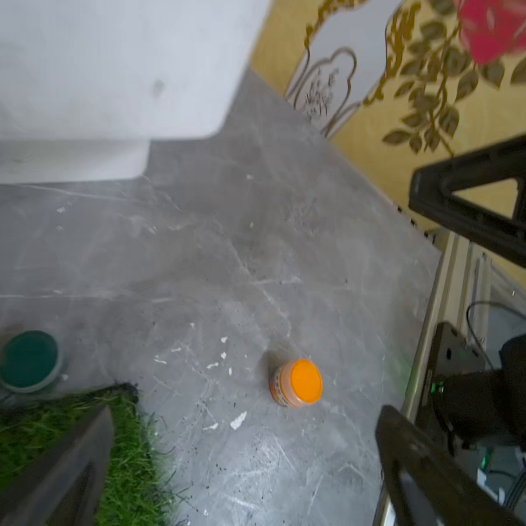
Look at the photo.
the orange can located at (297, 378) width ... 4.4 cm
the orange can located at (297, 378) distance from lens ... 23.7 cm
